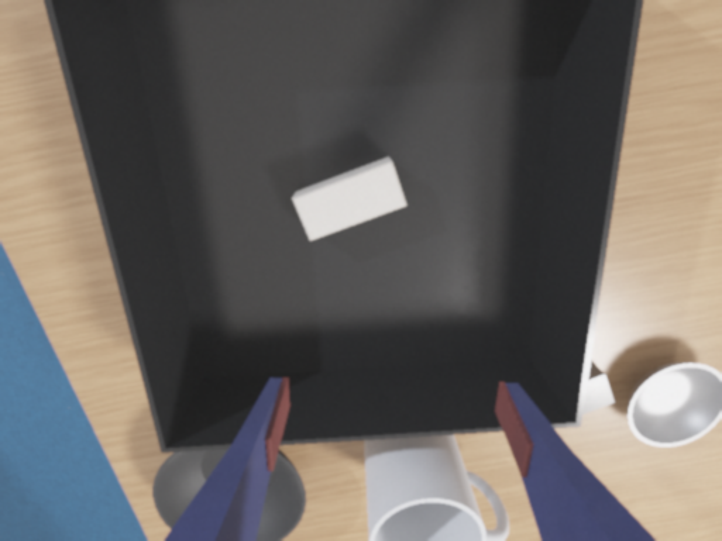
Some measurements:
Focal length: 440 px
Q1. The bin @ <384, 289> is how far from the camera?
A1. About 14 inches.

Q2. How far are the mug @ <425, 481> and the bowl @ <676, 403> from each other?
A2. About 10 inches.

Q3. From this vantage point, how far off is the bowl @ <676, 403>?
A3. About 16 inches.

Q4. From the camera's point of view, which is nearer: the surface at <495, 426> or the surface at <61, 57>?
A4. The surface at <61, 57>.

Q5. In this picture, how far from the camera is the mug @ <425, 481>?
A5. About 13 inches.

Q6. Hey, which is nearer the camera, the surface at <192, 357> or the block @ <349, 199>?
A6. The block @ <349, 199>.

